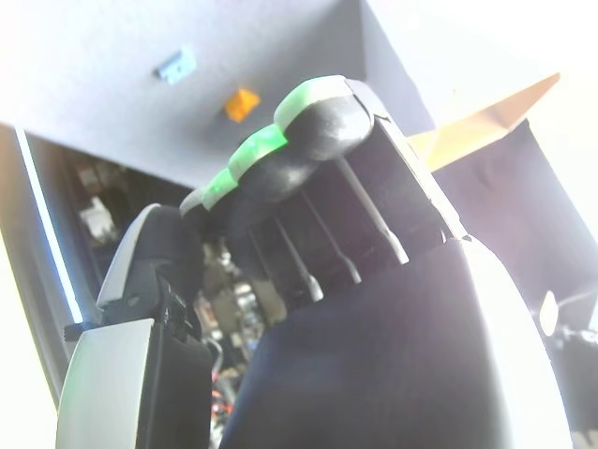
1. which of the spot at x=551, y=197 and the spot at x=56, y=335 does the camera see from farther away
spot at x=551, y=197
2. So which is further, the spot at x=177, y=145 or the spot at x=53, y=35?
spot at x=177, y=145
3. Need the farther of the spot at x=42, y=38 and the spot at x=266, y=103 from the camera.
spot at x=266, y=103
4. What's the depth of the spot at x=449, y=95 in this frame (inches)?
11.3
